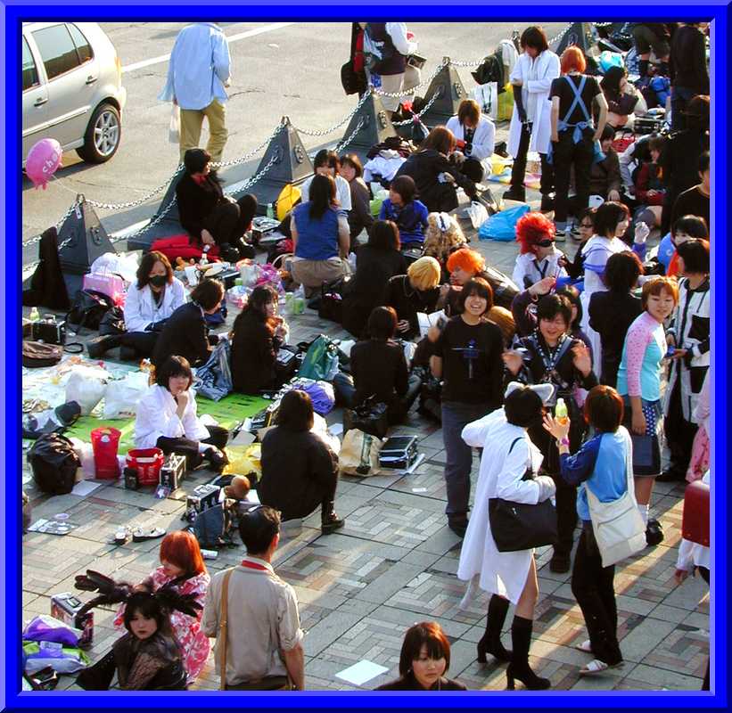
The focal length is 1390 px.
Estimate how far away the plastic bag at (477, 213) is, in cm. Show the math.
Endpoints: (472, 200), (481, 226)
Actual size ≈ 27.7 cm
Apparent size = √((481 − 472)² + (226 − 200)²) = 28 px
Distance from the camera = focal length × actual size ÷ apparent size = 1390 × 27.7 ÷ 28 = 1375.1 cm
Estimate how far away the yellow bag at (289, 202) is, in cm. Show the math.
Endpoints: (300, 185), (275, 215)
Actual size ≈ 40.0 cm
Apparent size = √((300 − 275)² + (215 − 185)²) = 39 px
Distance from the camera = focal length × actual size ÷ apparent size = 1390 × 40.0 ÷ 39 = 1425.6 cm
